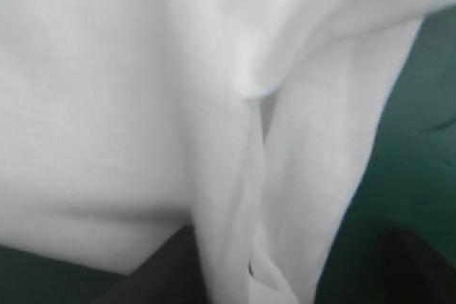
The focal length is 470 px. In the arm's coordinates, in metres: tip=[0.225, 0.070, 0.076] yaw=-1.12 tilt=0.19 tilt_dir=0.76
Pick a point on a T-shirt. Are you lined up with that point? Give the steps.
T-shirt: pixel (274, 292)
Going straight down, the gripper lands at: (297, 260)
Offset right in the image ≈ -0.005 m
Offset up in the image ≈ -0.001 m
Image right, in the arm's axes = (cos(yaw), sin(yaw)) = (cos(-1.12), sin(-1.12)) = (0.436, -0.900)
Image up, in the arm's axes = (-sin(yaw), cos(yaw)) = (0.900, 0.436)
Move = offset right × image right + offset up × image up = -0.005 × (0.436, -0.900) + (-0.001) × (0.900, 0.436) = (-0.003, 0.004) m
New position = tip + move = (0.225, 0.070) + (-0.003, 0.004) = (0.222, 0.074) m
Distance to move = √((-0.003)² + 0.004²) = 0.005 m
Lined up (within 0.02 m)? 0.005 < 0.02, so yes
